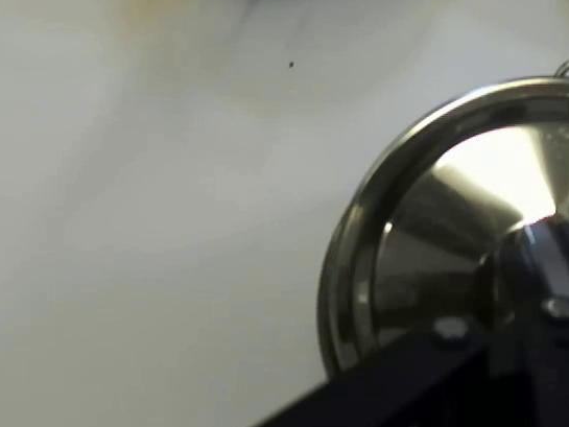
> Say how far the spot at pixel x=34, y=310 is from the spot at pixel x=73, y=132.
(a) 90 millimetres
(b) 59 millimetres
(b) 59 millimetres
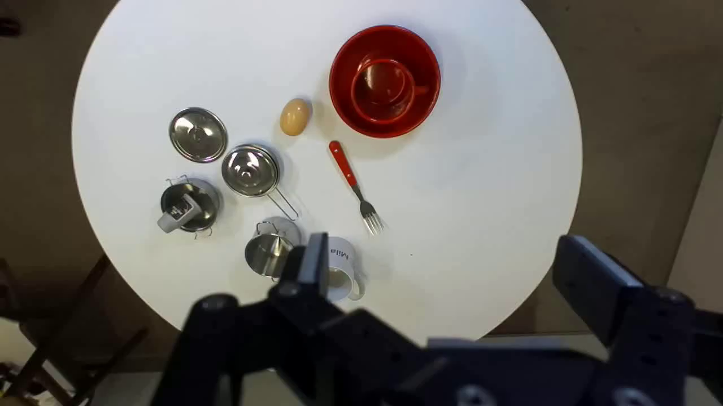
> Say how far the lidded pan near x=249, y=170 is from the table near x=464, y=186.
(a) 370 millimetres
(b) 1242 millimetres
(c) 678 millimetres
(a) 370 millimetres
